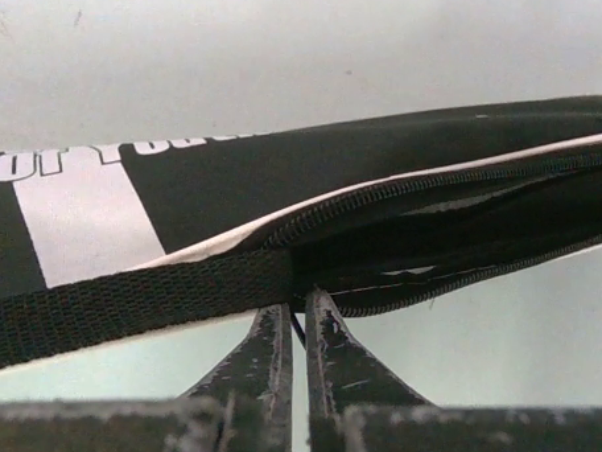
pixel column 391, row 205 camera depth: 15.6 cm
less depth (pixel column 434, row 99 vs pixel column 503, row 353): Pixel column 503, row 353
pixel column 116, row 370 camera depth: 25.6 cm
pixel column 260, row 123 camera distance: 30.0 cm
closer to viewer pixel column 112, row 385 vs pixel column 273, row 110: Pixel column 112, row 385
